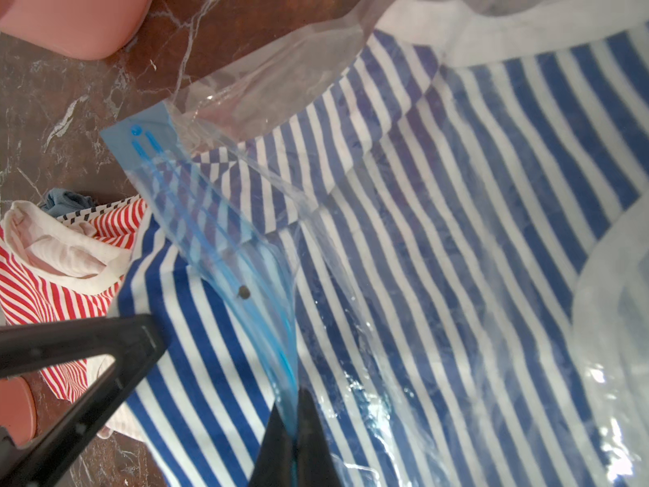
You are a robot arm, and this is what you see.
- I want to know how far the surface at <126, 184> is from the camera.
1: 153 millimetres
2: 246 millimetres
- 2
- Can you see whether the surface at <116, 377> or the surface at <501, 244> is farther from the camera?
1: the surface at <501, 244>
2: the surface at <116, 377>
- 1
- From the surface at <116, 377>, how far is the surface at <501, 244>?
1: 244 millimetres
2: 152 millimetres
- 2
- Is the surface at <121, 395> or the surface at <394, 423> the nearer one?
1: the surface at <394, 423>
2: the surface at <121, 395>
- 2
- How far back from the lens is the surface at <419, 377>?
1: 631 millimetres
2: 1381 millimetres
3: 132 millimetres
4: 288 millimetres
- 3
- Work out how far the surface at <134, 83> is from the camera's viewpoint.
1: 351 millimetres
2: 105 millimetres
3: 235 millimetres
4: 157 millimetres
- 3
